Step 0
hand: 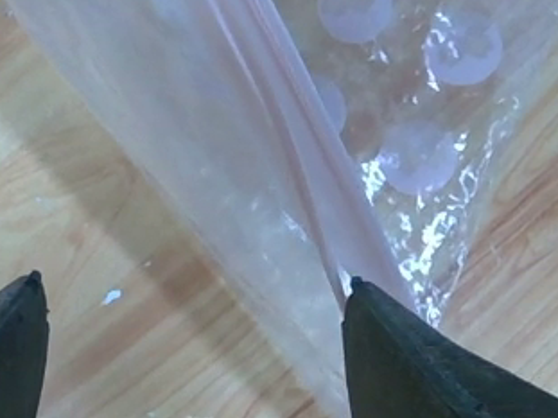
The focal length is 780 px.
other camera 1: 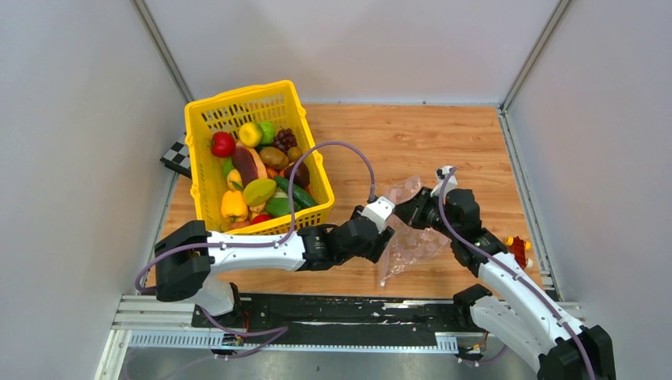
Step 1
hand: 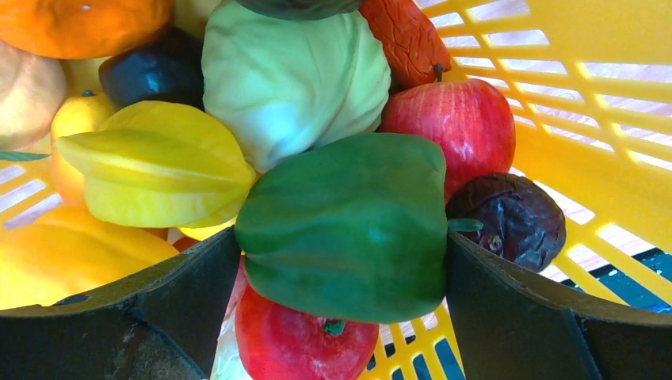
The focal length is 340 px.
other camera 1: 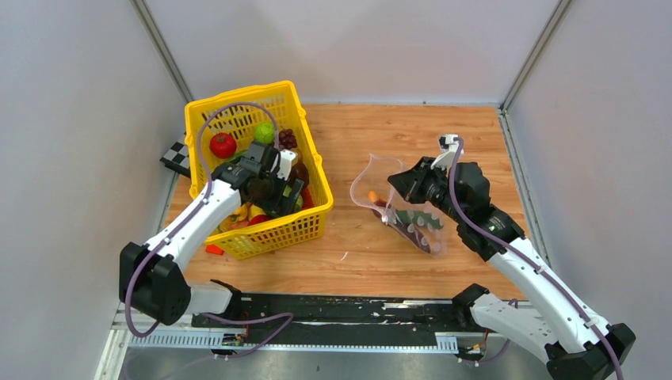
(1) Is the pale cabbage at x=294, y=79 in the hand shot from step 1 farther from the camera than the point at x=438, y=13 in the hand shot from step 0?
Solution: Nope
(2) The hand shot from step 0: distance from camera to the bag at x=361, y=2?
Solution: 272 mm
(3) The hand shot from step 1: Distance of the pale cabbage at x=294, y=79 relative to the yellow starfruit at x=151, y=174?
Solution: 67 mm
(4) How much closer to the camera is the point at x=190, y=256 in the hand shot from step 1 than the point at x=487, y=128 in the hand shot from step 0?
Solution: 174 mm
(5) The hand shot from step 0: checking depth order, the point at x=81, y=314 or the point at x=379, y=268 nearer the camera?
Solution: The point at x=379, y=268
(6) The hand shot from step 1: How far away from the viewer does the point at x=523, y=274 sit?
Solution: 94 mm
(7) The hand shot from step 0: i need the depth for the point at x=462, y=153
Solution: 274 mm
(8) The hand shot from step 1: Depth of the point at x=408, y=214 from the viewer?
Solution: 113 mm
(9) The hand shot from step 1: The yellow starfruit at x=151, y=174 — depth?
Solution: 128 mm
